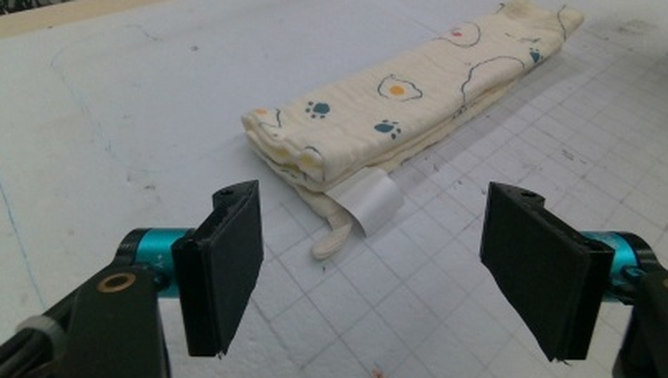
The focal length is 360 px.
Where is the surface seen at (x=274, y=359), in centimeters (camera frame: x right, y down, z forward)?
(-2.4, 6.8, 14.3)

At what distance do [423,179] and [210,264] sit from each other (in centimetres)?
16.1

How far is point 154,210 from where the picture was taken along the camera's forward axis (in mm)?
186

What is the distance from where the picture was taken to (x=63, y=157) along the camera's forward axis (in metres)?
0.205

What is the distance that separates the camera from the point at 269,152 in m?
0.195

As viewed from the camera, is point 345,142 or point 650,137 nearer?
point 345,142

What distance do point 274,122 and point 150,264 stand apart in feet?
0.460

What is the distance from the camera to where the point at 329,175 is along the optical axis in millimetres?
172

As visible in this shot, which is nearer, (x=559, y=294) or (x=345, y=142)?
(x=559, y=294)

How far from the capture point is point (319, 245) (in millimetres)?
171

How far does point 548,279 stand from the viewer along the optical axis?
0.076 meters

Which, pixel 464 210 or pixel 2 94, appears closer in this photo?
pixel 464 210

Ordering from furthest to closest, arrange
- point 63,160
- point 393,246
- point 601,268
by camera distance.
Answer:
1. point 63,160
2. point 393,246
3. point 601,268

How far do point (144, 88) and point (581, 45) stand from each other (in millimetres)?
376

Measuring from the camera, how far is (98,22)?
30.4 cm

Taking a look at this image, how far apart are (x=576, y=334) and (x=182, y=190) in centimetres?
18.3

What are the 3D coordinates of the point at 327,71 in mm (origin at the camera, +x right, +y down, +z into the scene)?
(-5, -90, 274)

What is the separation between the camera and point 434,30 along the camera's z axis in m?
0.328

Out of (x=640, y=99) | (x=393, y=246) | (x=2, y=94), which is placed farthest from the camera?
(x=640, y=99)

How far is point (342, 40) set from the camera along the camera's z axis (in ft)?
1.003

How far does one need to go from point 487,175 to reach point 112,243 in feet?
0.675

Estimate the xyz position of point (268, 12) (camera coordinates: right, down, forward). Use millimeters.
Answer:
(-61, -164, 331)

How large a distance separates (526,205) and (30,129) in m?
0.270
